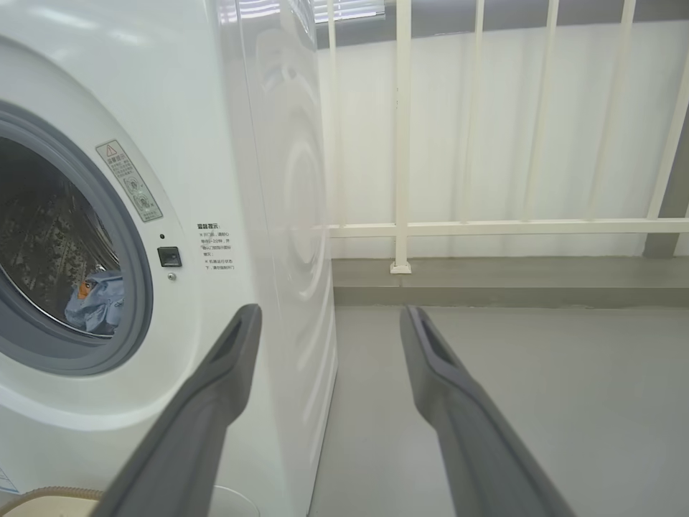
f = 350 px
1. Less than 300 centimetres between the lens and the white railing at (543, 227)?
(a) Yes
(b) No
a
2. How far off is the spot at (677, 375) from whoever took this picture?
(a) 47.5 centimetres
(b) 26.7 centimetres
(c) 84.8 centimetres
c
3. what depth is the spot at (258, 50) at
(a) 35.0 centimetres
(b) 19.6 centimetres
a
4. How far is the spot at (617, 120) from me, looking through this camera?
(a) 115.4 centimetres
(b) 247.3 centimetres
a
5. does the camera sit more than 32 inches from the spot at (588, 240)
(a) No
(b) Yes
b
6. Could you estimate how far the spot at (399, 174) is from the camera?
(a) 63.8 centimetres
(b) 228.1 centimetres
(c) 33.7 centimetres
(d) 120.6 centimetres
d
